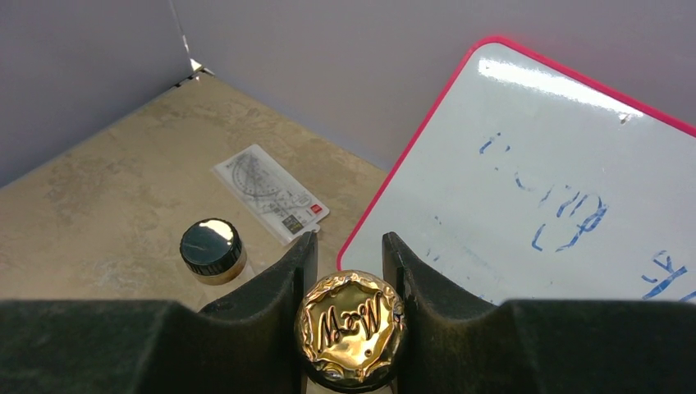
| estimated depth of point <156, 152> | 53.9 cm |
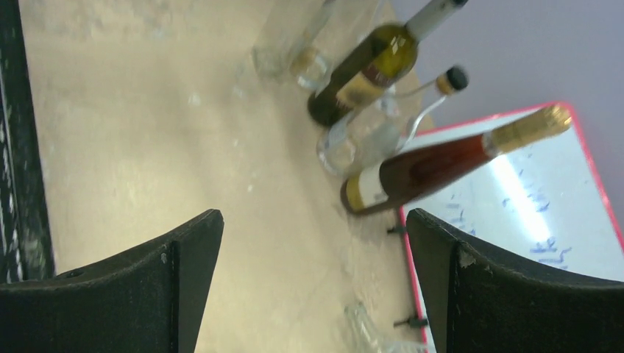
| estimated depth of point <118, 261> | 8.6 cm |
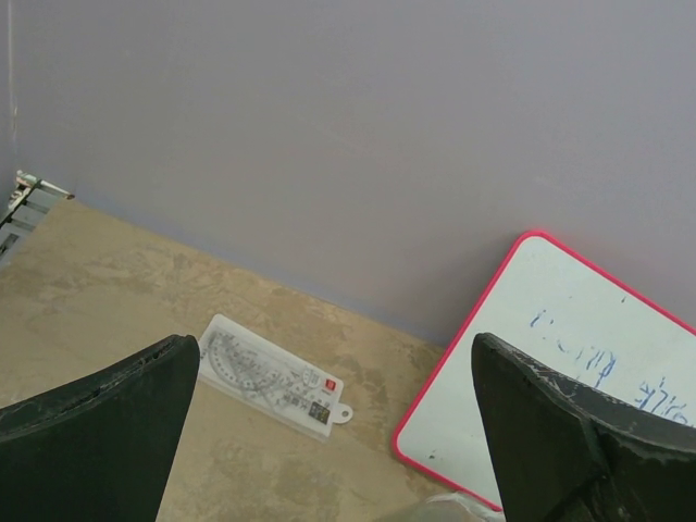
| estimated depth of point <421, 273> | 58.1 cm |
